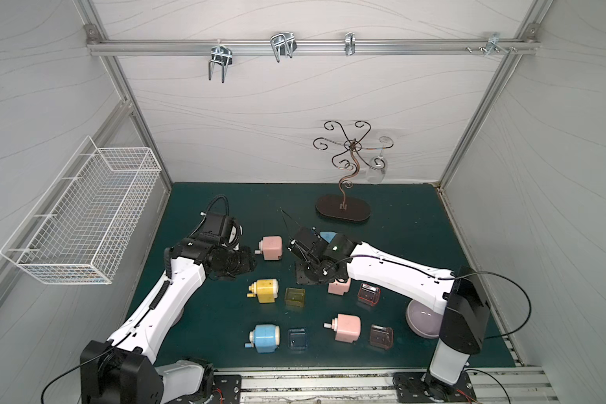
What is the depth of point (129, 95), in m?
0.931
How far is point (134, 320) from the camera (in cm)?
44.2
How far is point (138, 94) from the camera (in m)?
0.948
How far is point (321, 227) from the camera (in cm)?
111.1
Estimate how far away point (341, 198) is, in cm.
110.7
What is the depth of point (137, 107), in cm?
97.0
